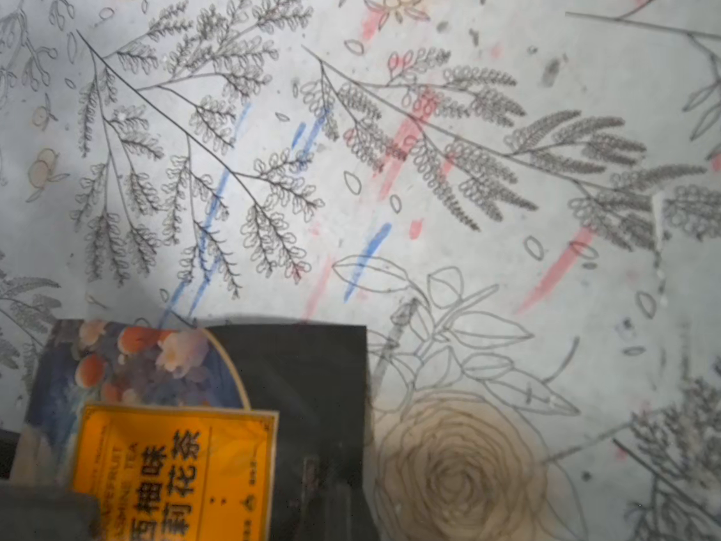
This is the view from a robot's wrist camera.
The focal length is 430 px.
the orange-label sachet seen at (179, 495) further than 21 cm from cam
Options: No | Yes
No
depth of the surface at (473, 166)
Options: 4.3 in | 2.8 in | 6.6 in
4.3 in
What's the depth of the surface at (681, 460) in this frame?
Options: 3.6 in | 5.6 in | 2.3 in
3.6 in
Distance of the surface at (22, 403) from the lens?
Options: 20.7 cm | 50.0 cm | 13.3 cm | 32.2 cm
13.3 cm
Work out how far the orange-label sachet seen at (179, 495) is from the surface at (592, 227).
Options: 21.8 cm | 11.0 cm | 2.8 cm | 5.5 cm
11.0 cm
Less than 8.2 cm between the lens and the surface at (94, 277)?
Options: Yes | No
No
